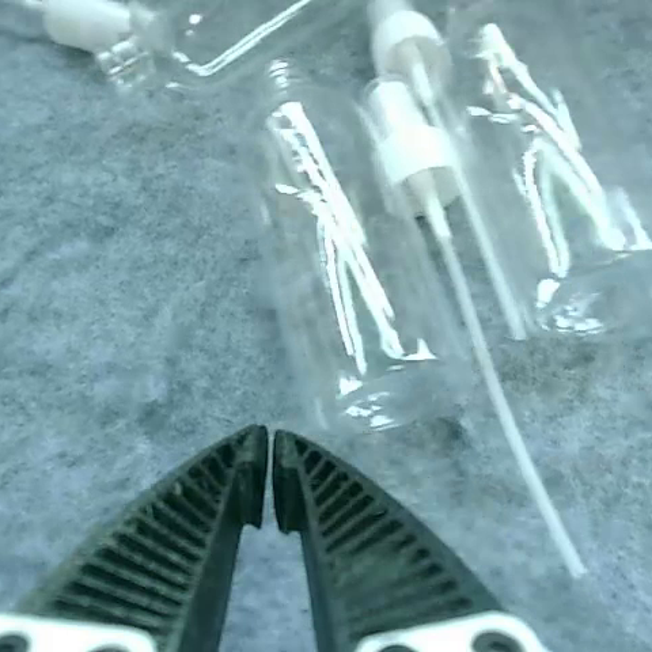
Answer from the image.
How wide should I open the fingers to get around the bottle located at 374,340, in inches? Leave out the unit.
1.8

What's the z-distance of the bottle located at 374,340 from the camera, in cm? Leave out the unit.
17.1

